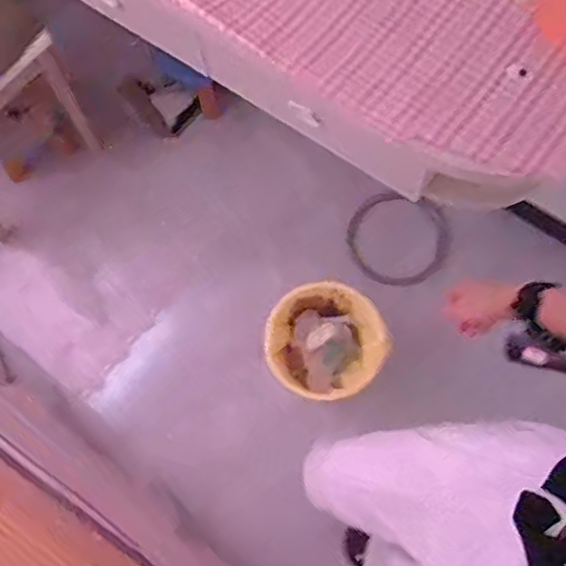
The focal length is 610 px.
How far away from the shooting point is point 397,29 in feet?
2.972

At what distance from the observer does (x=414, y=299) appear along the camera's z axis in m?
1.817

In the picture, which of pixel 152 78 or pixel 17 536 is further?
pixel 152 78

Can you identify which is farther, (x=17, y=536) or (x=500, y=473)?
(x=17, y=536)

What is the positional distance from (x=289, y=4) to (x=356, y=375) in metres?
0.759

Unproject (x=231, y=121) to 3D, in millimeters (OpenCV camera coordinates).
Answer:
(-148, -465, 1750)

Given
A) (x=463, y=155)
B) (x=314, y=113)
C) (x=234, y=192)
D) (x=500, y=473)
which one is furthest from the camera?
(x=234, y=192)

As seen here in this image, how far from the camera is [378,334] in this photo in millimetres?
1320

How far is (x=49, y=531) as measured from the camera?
1038 mm

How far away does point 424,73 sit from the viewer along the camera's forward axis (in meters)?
0.876

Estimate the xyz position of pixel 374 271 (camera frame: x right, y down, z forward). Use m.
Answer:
(0.274, -0.034, 1.820)

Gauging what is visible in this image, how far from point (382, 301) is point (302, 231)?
0.328 m

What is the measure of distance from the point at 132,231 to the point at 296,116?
3.242 ft

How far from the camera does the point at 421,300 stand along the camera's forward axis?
1.807m

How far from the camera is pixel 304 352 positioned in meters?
1.368

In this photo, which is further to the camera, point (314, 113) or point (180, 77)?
point (180, 77)

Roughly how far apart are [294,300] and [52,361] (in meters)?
1.062

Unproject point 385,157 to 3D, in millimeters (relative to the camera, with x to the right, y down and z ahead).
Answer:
(162, -198, 954)

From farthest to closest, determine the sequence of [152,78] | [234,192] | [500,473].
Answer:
[234,192]
[152,78]
[500,473]

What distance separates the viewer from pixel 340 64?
884 millimetres

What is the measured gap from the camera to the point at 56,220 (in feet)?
5.791

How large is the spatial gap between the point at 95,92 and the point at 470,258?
3.704ft

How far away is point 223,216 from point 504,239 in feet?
2.694
